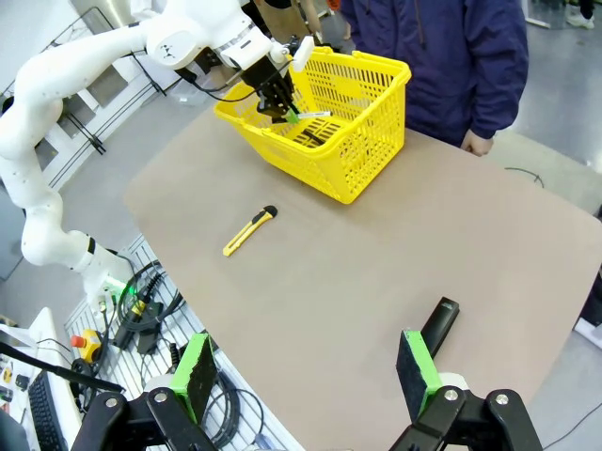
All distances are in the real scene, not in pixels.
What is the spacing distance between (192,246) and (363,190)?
1.324 ft

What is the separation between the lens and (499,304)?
0.451 meters

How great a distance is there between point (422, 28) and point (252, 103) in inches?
16.66

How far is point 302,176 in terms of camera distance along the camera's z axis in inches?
26.91

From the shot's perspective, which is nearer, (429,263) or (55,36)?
(429,263)

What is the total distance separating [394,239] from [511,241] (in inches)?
8.09

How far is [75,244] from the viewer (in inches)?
32.00

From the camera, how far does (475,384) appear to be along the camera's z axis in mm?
405

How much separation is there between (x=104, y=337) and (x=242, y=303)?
0.561 m

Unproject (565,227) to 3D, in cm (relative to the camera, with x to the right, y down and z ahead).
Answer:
(45.1, -1.0, 46.0)

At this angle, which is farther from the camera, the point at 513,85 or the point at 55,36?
the point at 55,36

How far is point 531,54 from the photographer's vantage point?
6.362 ft

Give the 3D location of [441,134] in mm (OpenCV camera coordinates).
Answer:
(363, -255, 808)

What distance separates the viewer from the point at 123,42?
1.553ft

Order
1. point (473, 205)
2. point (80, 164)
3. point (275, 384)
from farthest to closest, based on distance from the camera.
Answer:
1. point (80, 164)
2. point (473, 205)
3. point (275, 384)

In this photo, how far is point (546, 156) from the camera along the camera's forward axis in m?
1.500

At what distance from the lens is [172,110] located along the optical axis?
129.14 inches

